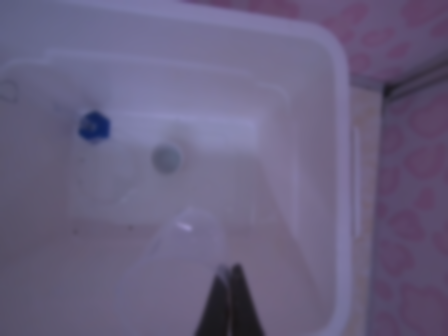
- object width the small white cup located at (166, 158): 4.4 centimeters
